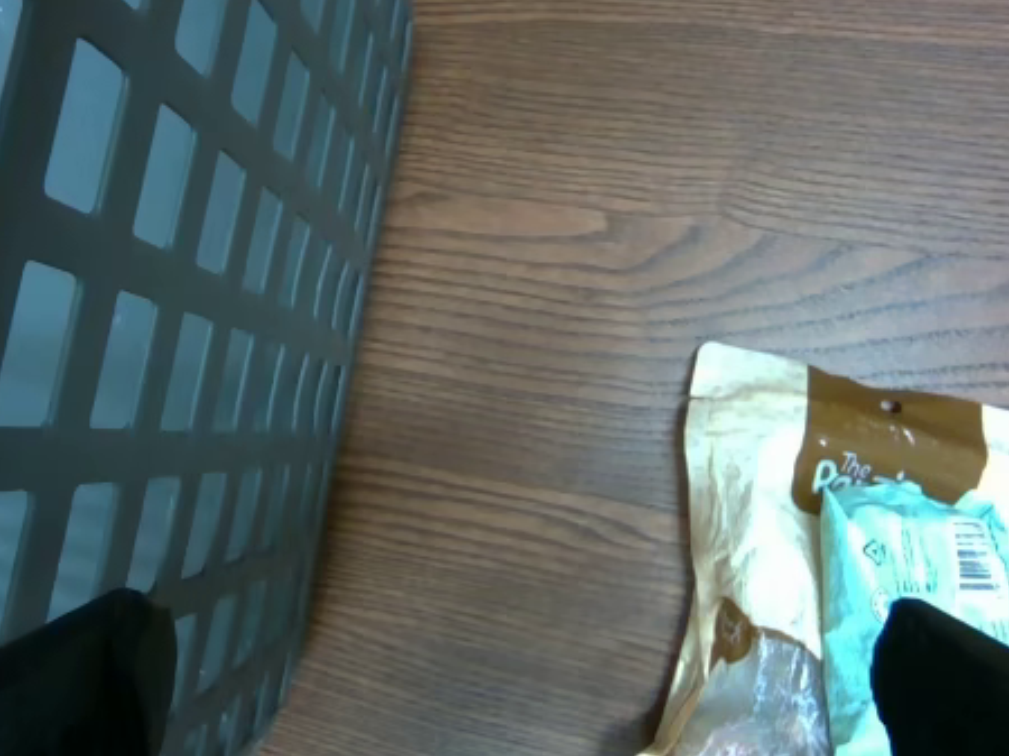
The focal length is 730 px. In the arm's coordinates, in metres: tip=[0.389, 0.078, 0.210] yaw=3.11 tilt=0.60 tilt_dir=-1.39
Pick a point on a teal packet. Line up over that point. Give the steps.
Teal packet: at (913, 546)
Going straight down, the gripper lands at: (578, 521)
Offset right in the picture ≈ 0.115 m
Offset up in the picture ≈ -0.003 m
Picture right, in the arm's axes = (cos(yaw), sin(yaw)) = (cos(3.11), sin(3.11)) = (-1.000, 0.032)
Picture up, in the arm's axes = (-sin(yaw), cos(yaw)) = (-0.032, -1.000)
Move = offset right × picture right + offset up × picture up = 0.115 × (-1.000, 0.032) + (-0.003) × (-0.032, -1.000) = (-0.115, 0.007) m
Goal = tip + move = (0.389, 0.078) + (-0.115, 0.007) = (0.274, 0.085) m
Distance to move = √((-0.115)² + 0.007²) = 0.115 m
Already lined up (within 0.02 m)? 0.115 ≥ 0.02, so no
